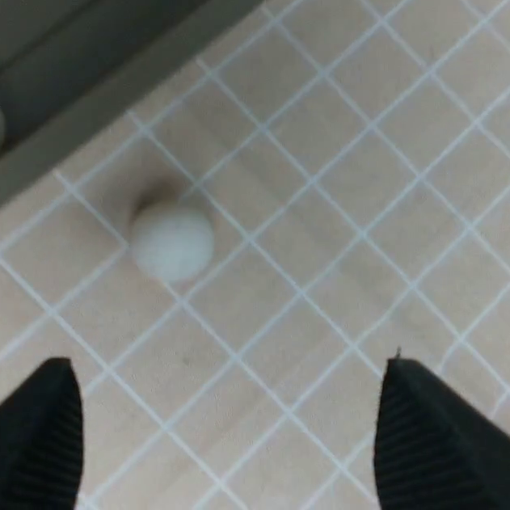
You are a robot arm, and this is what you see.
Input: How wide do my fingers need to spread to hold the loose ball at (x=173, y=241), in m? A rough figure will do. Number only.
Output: 0.04
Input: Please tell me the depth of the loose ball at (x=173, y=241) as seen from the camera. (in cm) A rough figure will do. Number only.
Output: 32
